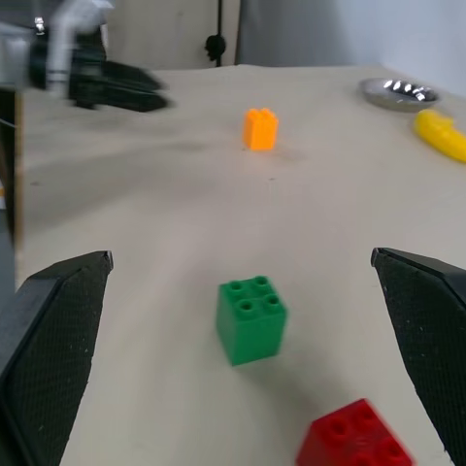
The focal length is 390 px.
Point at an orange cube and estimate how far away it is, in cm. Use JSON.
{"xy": [261, 121], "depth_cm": 46.0}
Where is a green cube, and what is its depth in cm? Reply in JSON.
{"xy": [249, 306], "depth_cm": 21.8}
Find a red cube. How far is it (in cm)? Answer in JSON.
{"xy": [351, 436], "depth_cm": 16.3}
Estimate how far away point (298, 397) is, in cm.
21.7
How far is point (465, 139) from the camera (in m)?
0.501
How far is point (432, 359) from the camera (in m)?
0.076
